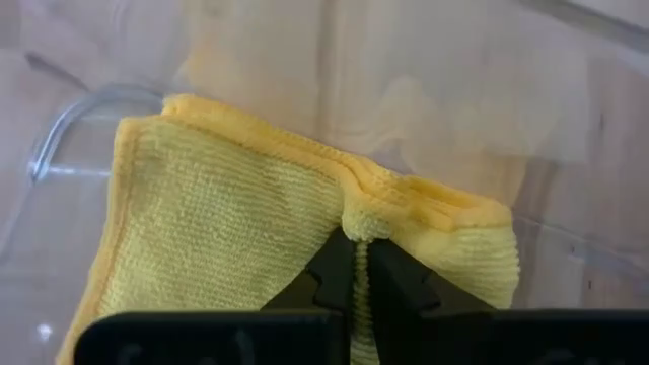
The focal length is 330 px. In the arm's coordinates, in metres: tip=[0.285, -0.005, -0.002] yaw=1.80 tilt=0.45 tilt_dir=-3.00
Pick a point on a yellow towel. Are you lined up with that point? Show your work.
Yellow towel: pixel (367, 222)
Where the gripper would land: (357, 243)
Gap right in the picture: about 0.001 m
Gap up in the picture: about 0.007 m
Picture right, in the arm's axes = (cos(yaw), sin(yaw)) = (cos(1.80), sin(1.80)) = (-0.227, 0.974)
Picture up, in the arm's axes = (-sin(yaw), cos(yaw)) = (-0.974, -0.227)
Move = gap right * picture right + gap up * picture up = 0.001 * (-0.227, 0.974) + 0.007 * (-0.974, -0.227) = (-0.007, -0.001) m
Goal = tip + move = (0.285, -0.005) + (-0.007, -0.001) = (0.278, -0.006) m
Distance to move = sqrt((-0.007)^2 + (-0.001)^2) = 0.007 m
Lined up (within 0.02 m)? 0.007 < 0.02, so yes
